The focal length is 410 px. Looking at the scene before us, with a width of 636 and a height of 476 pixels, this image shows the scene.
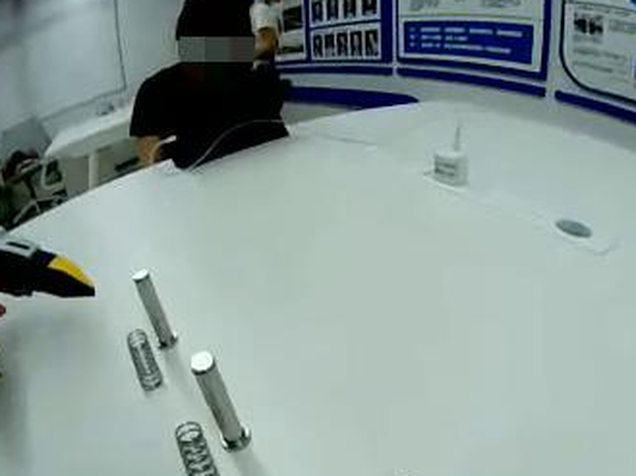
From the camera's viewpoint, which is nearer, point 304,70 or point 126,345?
point 126,345

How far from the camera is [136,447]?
19.1 centimetres

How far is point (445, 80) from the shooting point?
8.181 ft

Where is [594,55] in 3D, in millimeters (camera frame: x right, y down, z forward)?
(1301, -1022, 1570)

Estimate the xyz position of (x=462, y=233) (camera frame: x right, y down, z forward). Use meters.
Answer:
(0.136, -0.008, 0.369)

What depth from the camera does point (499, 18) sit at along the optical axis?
1.96 metres

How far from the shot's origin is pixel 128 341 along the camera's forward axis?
0.866 ft

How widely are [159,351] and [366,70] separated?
322.9cm

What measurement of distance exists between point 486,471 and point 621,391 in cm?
10.7

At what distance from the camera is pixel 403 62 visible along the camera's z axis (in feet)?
9.05

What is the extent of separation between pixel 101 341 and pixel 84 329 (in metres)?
0.03

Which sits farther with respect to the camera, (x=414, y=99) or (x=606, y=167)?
(x=414, y=99)

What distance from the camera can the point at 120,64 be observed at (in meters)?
3.86

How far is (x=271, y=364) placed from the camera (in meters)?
0.24

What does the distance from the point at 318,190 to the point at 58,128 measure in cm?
443.0

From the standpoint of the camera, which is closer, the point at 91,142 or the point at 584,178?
the point at 584,178

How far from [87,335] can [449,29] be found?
2.65m

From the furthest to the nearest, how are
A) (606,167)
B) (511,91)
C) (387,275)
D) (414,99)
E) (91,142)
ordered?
(414,99)
(511,91)
(91,142)
(606,167)
(387,275)

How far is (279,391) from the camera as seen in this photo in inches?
8.61

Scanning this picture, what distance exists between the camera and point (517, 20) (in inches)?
73.61

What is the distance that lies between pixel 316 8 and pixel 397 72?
1199mm

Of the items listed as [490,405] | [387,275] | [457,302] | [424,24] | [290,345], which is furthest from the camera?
[424,24]

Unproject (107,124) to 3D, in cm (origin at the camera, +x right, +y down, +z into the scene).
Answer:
(-118.6, -68.4, 202.1)
